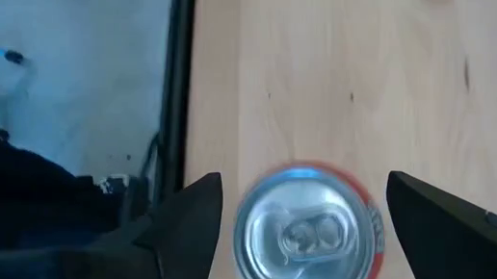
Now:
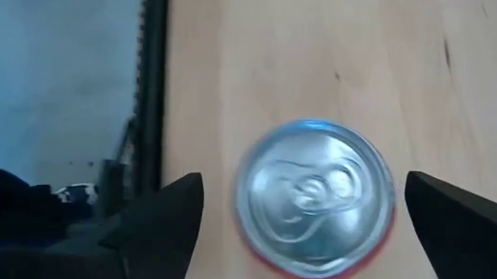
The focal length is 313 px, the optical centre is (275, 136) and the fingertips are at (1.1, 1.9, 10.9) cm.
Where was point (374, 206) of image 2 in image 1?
[358, 254]
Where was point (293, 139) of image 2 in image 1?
[289, 186]
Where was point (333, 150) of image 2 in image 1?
[325, 200]
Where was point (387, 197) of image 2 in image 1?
[373, 246]
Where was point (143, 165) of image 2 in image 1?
[167, 175]
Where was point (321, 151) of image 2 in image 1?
[313, 200]
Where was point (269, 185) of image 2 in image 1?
[264, 227]
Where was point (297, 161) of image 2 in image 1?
[290, 208]
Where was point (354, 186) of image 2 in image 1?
[341, 235]
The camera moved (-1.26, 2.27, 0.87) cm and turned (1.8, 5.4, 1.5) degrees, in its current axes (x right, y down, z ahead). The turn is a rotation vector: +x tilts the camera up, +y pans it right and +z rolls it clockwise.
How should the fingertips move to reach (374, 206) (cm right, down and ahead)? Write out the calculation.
Match in image 1: (358, 254)
Lens distortion: small
Corrected for the turn = (358, 254) rotated by (-1.8, -5.4, -1.5) degrees = (331, 261)
Parallax in y = 261 - 206 = 55 px
Pixels from centre = 261 - 136 = 125 px
Depth = (focal length × move down - pixels from centre × move ahead) / parallax = (313 × 2.27 - 125 × 0.87) / 55 = (710.51 - 108.75) / 55 = 601.76 / 55 = 10.9 cm
Right of the camera = (x - centre x) × depth / focal length = (374 - 275) × 10.9 / 313 = 3.4 cm
Down from the camera = (y - centre y) × depth / focal length = (206 - 136) × 10.9 / 313 = 2.4 cm
Offset = (right, down, depth) - fingertips = (3.4, 2.4, 10.9) - (1.1, 1.9, 10.9) = (2.3, 0.5, 0.0) cm
If I closed now, would that point be between the fingertips? maybe
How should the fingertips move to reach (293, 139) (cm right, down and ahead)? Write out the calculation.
Match in image 1: (289, 186)
Lens distortion: small
Corrected for the turn = (289, 186) rotated by (-1.8, -5.4, -1.5) degrees = (261, 196)
Parallax in y = 196 - 139 = 57 px
Pixels from centre = 196 - 136 = 60 px
Depth = (focal length × move down - pixels from centre × move ahead) / parallax = (313 × 2.27 - 60 × 0.87) / 57 = (710.51 - 52.2) / 57 = 658.31 / 57 = 11.5 cm
Right of the camera = (x - centre x) × depth / focal length = (293 - 275) × 11.5 / 313 = 0.7 cm
Down from the camera = (y - centre y) × depth / focal length = (139 - 136) × 11.5 / 313 = 0.1 cm
Offset = (right, down, depth) - fingertips = (0.7, 0.1, 11.5) - (1.1, 1.9, 10.9) = (-0.4, -1.8, 0.6) cm
If I closed now, would that point be between the fingertips? maybe
